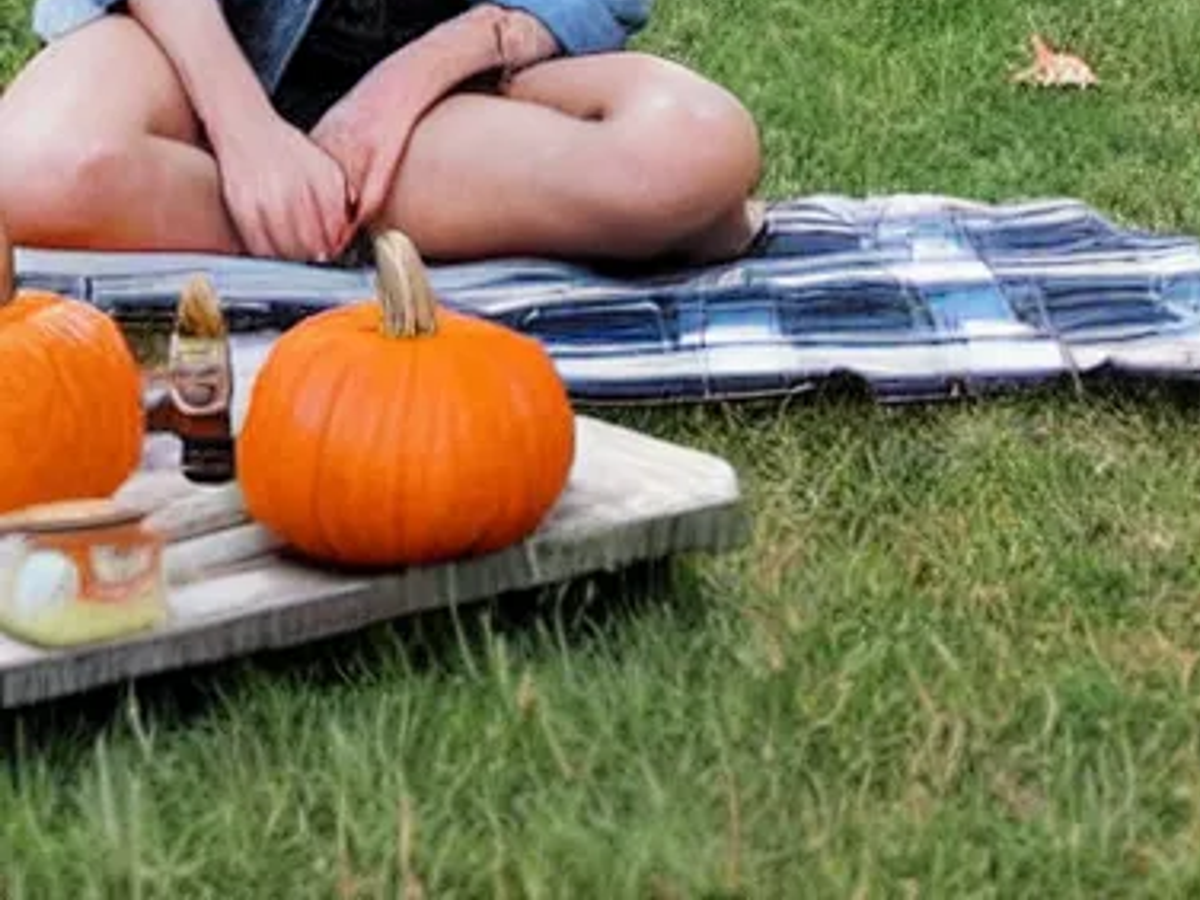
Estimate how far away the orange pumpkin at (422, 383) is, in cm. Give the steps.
Opposite edges: (281, 336), (527, 536)
Real size ≈ 27.2 cm
Size in pixels = sqrt((527 - 281)^2 + (536 - 336)^2) = 317 px
Focal length ≈ 3620 px
Depth = focal length * real size / size in pixels = 3620 * 27.2 / 317 = 310.6 cm
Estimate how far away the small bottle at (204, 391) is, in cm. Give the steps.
Opposite edges: (197, 276), (200, 482)
Real size ≈ 18.6 cm
Size in pixels = sqrt((200 - 197)^2 + (482 - 276)^2) = 206 px
Depth = focal length * real size / size in pixels = 3620 * 18.6 / 206 = 326.9 cm
